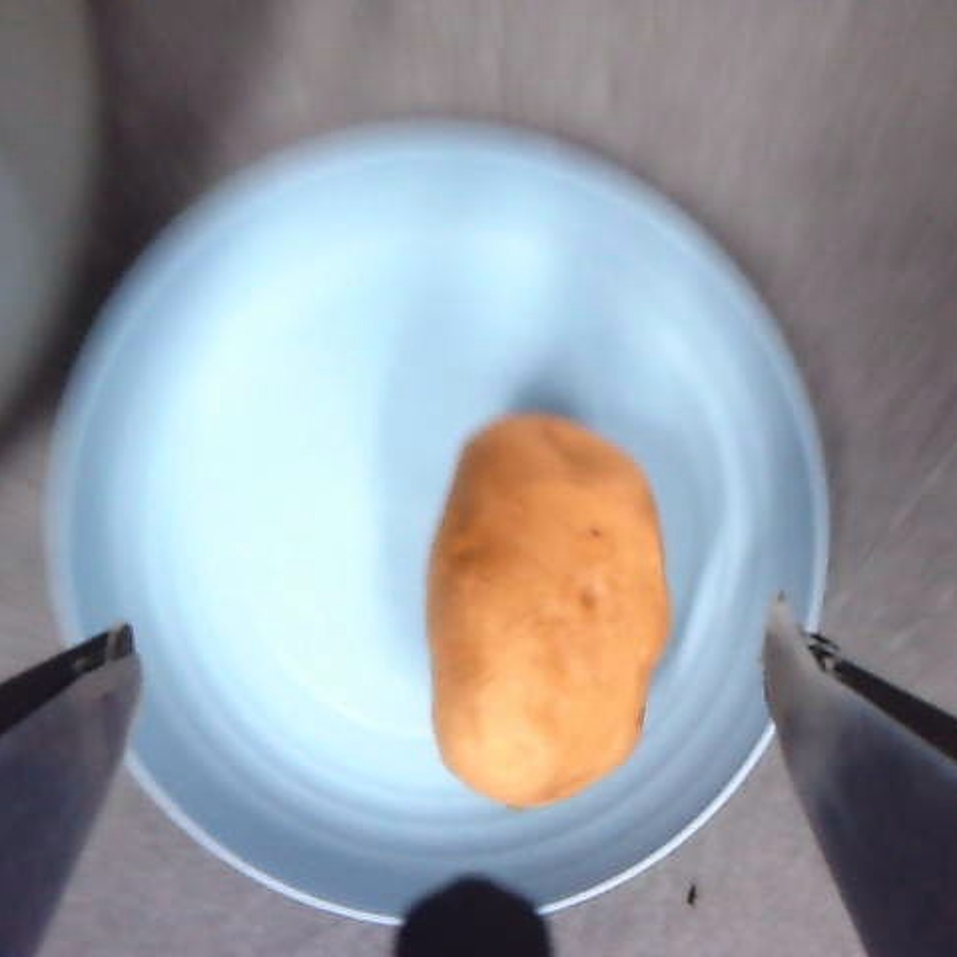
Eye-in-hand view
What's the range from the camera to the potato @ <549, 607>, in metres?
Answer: 0.199
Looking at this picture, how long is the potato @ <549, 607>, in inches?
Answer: 3.6
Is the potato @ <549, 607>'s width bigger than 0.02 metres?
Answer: Yes.
